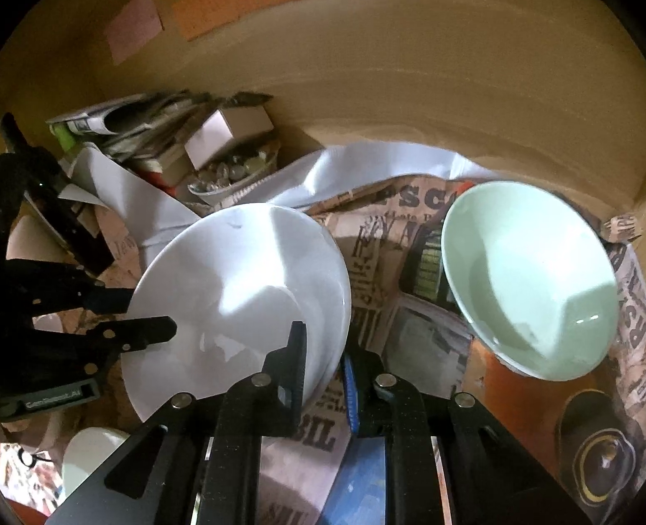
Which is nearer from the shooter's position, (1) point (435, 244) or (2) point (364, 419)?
(2) point (364, 419)

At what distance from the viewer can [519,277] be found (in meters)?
0.158

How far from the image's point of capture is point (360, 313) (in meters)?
0.173

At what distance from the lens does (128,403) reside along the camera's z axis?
14.3cm

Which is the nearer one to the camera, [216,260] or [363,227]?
[216,260]

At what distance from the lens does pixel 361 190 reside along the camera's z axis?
239mm

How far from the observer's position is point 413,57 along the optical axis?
0.509 ft

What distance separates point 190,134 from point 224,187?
7.0cm

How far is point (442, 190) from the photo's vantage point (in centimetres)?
23.7

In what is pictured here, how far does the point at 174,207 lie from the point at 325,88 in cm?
20.6

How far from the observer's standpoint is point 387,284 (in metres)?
0.181

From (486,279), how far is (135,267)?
333 millimetres

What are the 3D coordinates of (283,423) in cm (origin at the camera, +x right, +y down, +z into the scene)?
(-1.1, 4.6, 6.3)

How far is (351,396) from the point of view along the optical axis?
0.251 feet

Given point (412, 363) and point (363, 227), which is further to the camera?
point (363, 227)

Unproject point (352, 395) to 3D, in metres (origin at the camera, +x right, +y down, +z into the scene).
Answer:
(0.010, 0.043, 0.075)

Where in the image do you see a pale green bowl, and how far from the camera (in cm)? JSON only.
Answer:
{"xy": [531, 280], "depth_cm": 15.3}

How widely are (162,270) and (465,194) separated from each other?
0.704 feet
